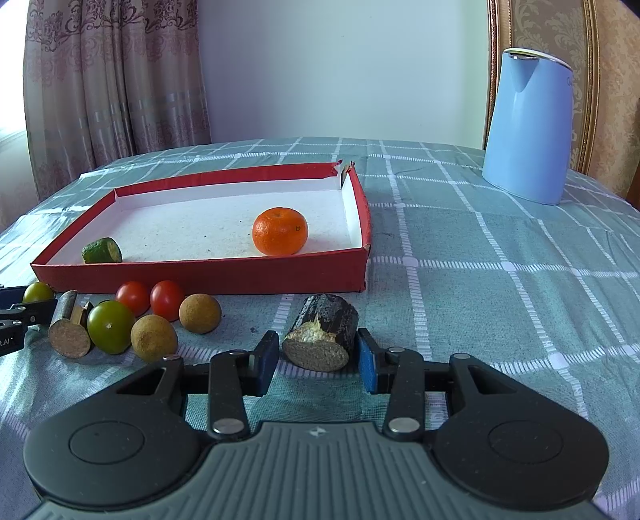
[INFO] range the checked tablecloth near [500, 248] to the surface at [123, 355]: 32.1 cm
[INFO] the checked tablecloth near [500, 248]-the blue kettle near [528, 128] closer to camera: the checked tablecloth
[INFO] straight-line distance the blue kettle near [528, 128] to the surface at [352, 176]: 28.3 cm
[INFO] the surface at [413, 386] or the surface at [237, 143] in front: the surface at [413, 386]
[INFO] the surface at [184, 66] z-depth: 106.0 cm
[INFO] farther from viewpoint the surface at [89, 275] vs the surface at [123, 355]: the surface at [89, 275]
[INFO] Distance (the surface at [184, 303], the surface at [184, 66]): 141.3 cm
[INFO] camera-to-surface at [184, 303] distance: 17.1 cm
